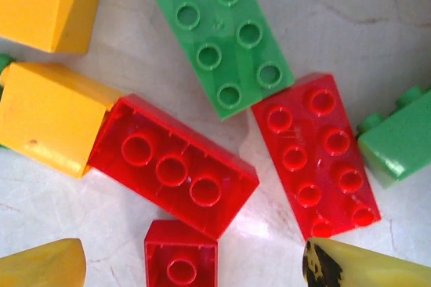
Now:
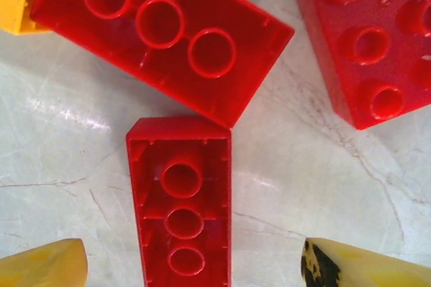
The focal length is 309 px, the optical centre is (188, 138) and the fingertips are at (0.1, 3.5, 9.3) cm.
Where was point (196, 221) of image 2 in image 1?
out of view
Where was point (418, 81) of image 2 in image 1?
[343, 216]
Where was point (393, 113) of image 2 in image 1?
[327, 234]
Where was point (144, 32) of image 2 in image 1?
[161, 175]
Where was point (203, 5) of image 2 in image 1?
[200, 163]
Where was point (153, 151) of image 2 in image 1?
[162, 250]
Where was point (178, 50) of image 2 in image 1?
[183, 186]
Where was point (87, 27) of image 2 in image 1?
[122, 169]
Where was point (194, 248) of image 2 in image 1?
out of view
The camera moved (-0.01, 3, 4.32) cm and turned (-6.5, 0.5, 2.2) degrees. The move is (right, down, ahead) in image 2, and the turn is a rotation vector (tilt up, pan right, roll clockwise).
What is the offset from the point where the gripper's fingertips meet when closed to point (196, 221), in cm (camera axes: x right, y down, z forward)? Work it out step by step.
Match in image 1: out of view, so can't triangulate
Estimated depth: about 10.6 cm
Right of the camera = (x - centre x) * depth / focal length = (196 - 188) * 10.6 / 309 = 0.3 cm
Down from the camera = (y - centre y) * depth / focal length = (221 - 138) * 10.6 / 309 = 2.8 cm
Offset = (right, down, depth) - fingertips = (0.3, 2.8, 10.6) - (0.1, 3.5, 9.3) = (0.2, -0.7, 1.3) cm
Would the fingertips close on that exact spot? maybe
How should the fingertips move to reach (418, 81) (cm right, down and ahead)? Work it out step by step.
Match in image 1: (343, 216)
Lens distortion: small
Without the rotation = (343, 216) rotated by (6.5, -0.5, -2.2) degrees = (339, 174)
Disparity in y = 174 - 81 = 93 px
Pixels from centre = 174 - 138 = 36 px
Depth = (focal length * move down - pixels from centre * move ahead) / disparity = (309 * 3 - 36 * 4.32) / 93 = (927 - 155.52) / 93 = 771.48 / 93 = 8.3 cm
Right of the camera = (x - centre x) * depth / focal length = (418 - 188) * 8.3 / 309 = 6.2 cm
Down from the camera = (y - centre y) * depth / focal length = (81 - 138) * 8.3 / 309 = -1.5 cm
Offset = (right, down, depth) - fingertips = (6.2, -1.5, 8.3) - (0.1, 3.5, 9.3) = (6.1, -5.0, -1.0) cm
Would the fingertips close on that exact spot? no
